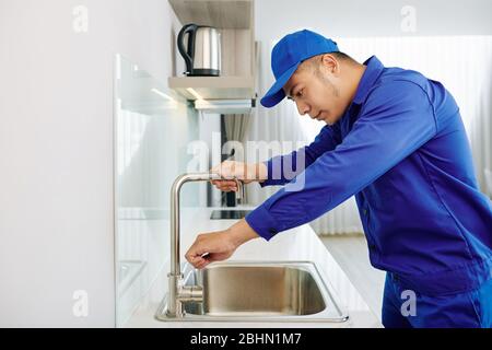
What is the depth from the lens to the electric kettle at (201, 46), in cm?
179.4
